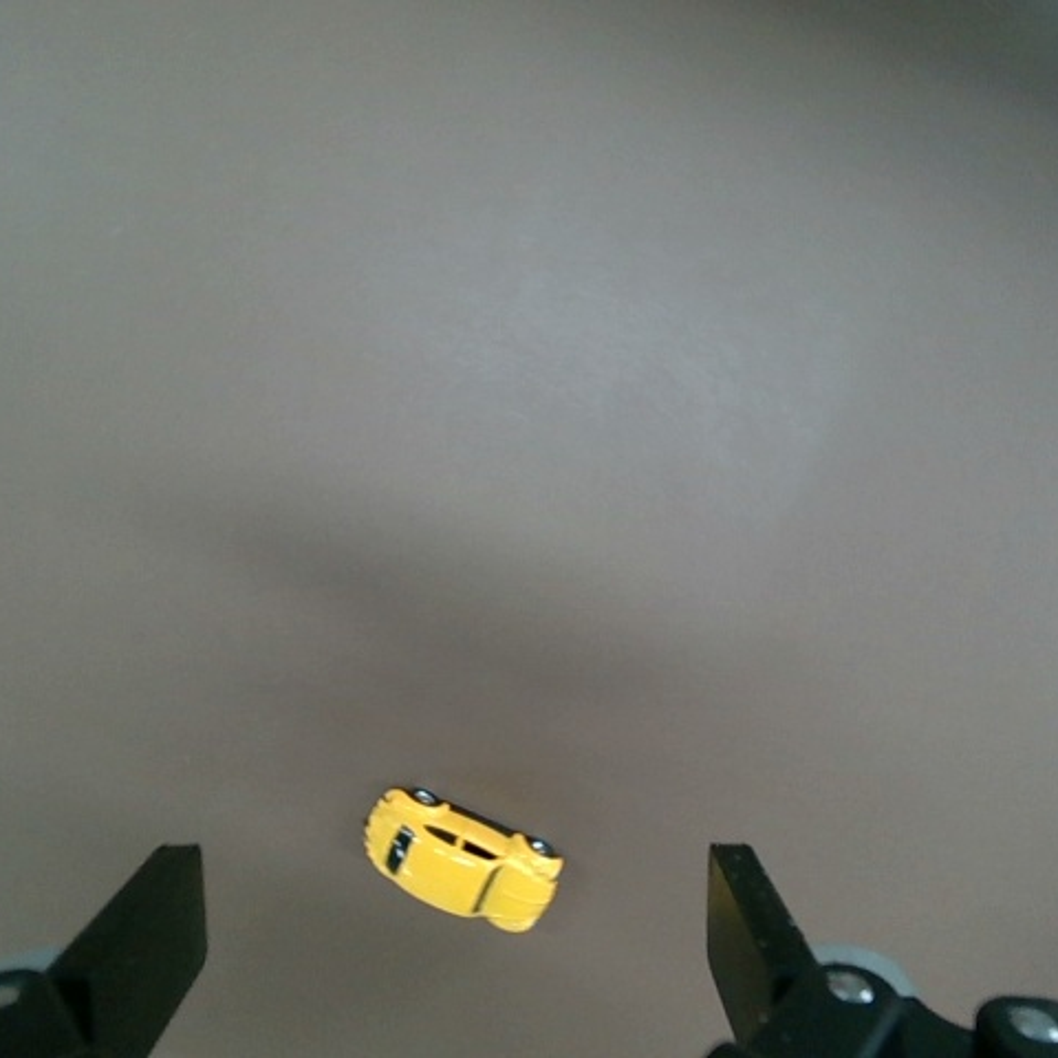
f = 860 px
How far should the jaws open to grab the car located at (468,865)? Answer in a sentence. The car located at (468,865) measures 5 cm across.
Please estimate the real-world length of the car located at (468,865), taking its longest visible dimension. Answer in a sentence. The length of the car located at (468,865) is about 11 cm.
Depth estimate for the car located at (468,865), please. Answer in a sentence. Looking through the camera, the car located at (468,865) is about 43 cm away.
